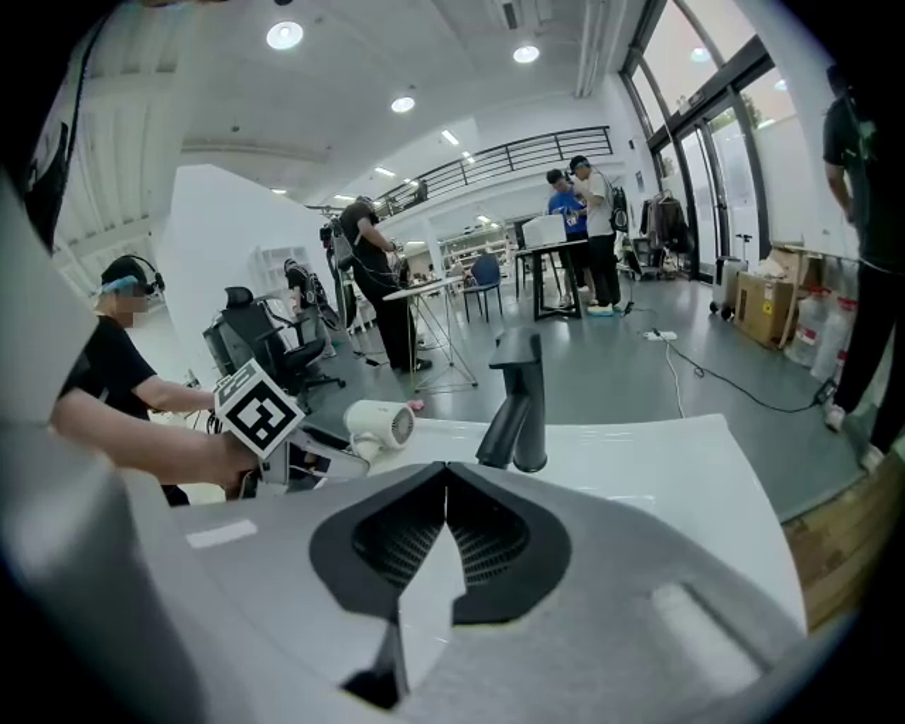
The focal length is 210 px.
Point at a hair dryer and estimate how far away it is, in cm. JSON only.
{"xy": [379, 422], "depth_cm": 31.2}
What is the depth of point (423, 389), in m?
1.418
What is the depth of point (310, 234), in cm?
308.0
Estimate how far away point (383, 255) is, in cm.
135.3
